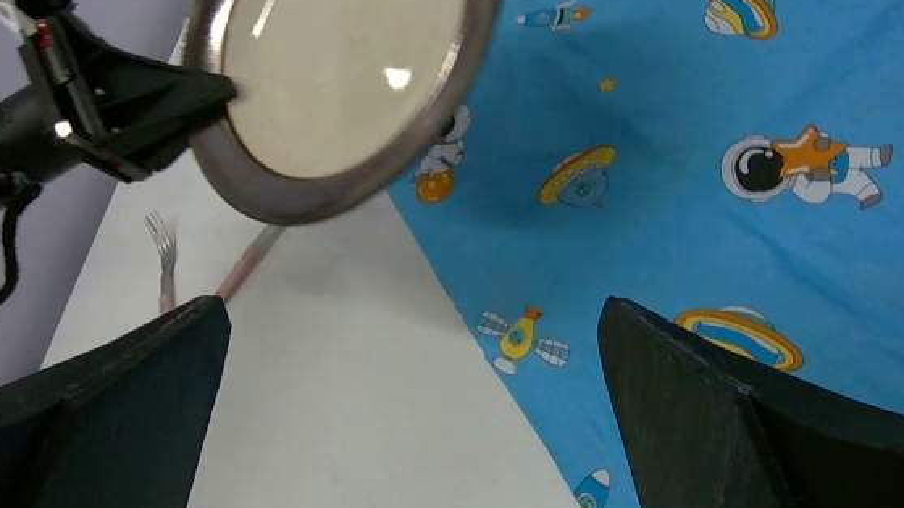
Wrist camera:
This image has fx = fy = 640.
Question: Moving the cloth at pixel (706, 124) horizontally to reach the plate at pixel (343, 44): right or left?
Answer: left

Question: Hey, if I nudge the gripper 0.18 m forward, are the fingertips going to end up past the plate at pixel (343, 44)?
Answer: no

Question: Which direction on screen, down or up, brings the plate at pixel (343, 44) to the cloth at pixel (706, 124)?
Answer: down

